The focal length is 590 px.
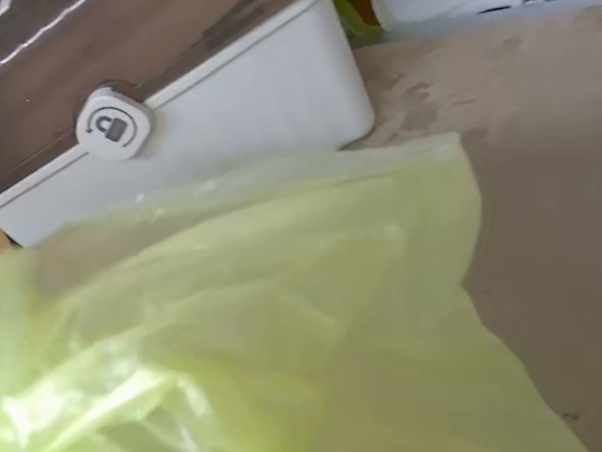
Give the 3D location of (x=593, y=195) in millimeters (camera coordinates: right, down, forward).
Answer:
(153, -13, 406)

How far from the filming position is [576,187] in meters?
0.414

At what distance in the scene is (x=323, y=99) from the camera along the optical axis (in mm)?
466

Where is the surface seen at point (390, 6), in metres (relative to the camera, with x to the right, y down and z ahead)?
(0.068, -0.180, 0.598)

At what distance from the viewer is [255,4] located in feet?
1.317

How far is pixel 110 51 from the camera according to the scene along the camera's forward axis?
396 millimetres

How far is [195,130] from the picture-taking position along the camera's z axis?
45.1 centimetres

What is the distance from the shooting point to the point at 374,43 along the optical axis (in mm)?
607

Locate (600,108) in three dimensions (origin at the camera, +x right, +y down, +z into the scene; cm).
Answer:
(16.8, -6.3, 44.3)

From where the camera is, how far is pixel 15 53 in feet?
1.259

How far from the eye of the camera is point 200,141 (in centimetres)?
45.9

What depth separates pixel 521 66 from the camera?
0.489 meters
